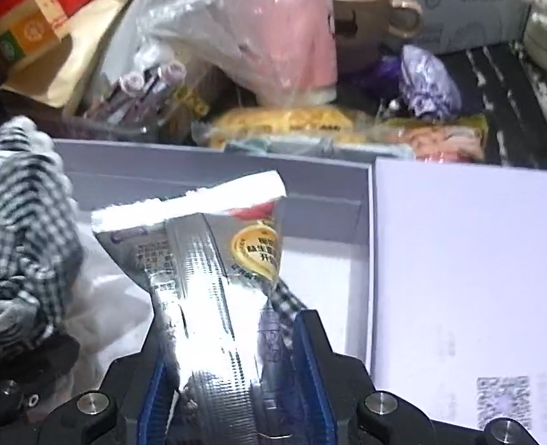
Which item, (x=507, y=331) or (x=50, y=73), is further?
(x=50, y=73)

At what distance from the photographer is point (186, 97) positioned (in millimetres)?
223

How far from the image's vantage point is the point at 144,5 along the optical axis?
0.219 m

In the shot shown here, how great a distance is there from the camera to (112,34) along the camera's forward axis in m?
0.243

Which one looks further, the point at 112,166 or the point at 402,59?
the point at 402,59

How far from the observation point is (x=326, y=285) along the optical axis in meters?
0.213

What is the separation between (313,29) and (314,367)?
21.0 centimetres

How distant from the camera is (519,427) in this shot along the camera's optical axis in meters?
0.070

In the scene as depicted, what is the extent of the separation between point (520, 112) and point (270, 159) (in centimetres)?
26.4

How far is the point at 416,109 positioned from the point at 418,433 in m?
0.243

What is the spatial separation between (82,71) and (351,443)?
0.248 metres

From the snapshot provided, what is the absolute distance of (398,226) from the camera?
0.533 feet

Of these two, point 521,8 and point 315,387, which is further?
point 521,8

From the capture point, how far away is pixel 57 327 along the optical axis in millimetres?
140

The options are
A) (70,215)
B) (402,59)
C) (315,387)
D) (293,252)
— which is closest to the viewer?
(315,387)

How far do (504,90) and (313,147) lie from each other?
0.263 metres

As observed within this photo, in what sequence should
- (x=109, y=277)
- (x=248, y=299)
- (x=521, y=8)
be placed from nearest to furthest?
1. (x=248, y=299)
2. (x=109, y=277)
3. (x=521, y=8)

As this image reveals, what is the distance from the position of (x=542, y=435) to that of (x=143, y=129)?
227 mm

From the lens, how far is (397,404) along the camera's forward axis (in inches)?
3.14

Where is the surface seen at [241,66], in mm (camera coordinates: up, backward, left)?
(87, -227, 17)

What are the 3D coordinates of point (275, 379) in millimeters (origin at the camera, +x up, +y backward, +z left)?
(-41, -107, -1)

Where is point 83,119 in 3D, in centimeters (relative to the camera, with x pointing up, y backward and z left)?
(6.1, -23.0, 11.3)

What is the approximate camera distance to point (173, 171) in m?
0.205
